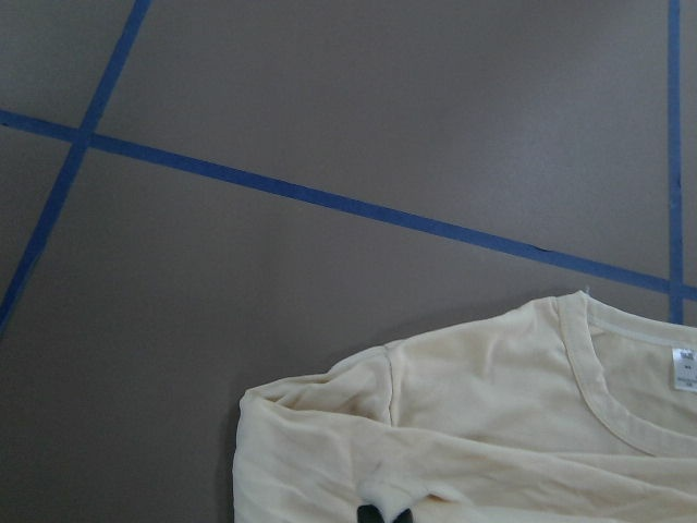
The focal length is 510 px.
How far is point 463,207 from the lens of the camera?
13.27 inches

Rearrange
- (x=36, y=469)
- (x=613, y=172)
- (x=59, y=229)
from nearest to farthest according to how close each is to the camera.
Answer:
(x=36, y=469) → (x=59, y=229) → (x=613, y=172)

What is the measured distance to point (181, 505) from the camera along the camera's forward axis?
0.872 ft

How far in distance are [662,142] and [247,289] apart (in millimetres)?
318

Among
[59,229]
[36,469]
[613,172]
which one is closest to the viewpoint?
[36,469]

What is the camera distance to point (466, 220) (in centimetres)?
33.5

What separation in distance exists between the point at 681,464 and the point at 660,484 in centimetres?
1.8

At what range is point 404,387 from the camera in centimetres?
29.2

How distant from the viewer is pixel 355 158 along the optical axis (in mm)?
337

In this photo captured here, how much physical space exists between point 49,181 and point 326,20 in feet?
0.709

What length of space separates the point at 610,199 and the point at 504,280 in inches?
4.04

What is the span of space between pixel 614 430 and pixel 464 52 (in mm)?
275

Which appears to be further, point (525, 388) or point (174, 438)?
point (525, 388)

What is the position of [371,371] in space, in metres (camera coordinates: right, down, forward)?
(0.013, 0.062, 0.293)

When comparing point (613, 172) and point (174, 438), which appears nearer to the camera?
point (174, 438)

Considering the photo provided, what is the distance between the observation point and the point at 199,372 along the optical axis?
286mm

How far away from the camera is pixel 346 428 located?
274 mm

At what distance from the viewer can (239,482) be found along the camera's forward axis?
25.7cm

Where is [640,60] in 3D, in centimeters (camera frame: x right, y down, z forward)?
(22.7, -15.9, 39.2)

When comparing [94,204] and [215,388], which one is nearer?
[215,388]

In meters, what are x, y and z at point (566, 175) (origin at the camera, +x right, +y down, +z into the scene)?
(0.152, -0.062, 0.354)

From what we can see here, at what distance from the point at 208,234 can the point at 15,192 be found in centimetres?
11.7

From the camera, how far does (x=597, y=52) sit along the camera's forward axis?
1.276 feet
